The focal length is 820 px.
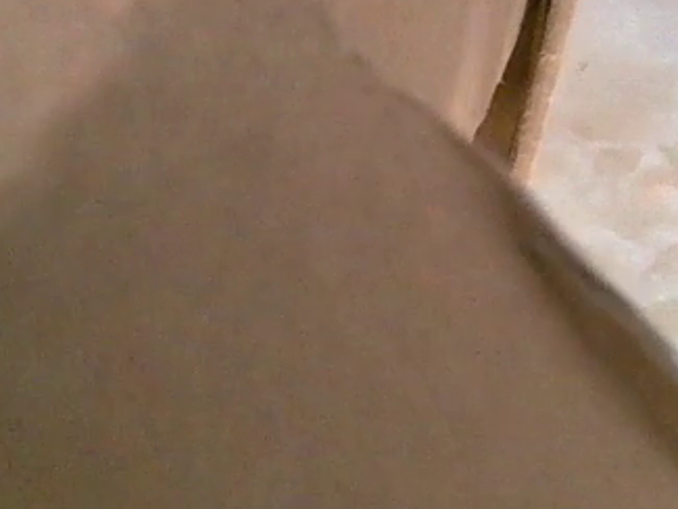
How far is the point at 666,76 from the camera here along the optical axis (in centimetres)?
17.5

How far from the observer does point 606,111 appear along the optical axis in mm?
176

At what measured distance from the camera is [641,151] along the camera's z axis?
6.77 inches

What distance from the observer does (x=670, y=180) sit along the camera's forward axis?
0.170 meters

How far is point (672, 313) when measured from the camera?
16.4 cm

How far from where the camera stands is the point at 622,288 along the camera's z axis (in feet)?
0.538
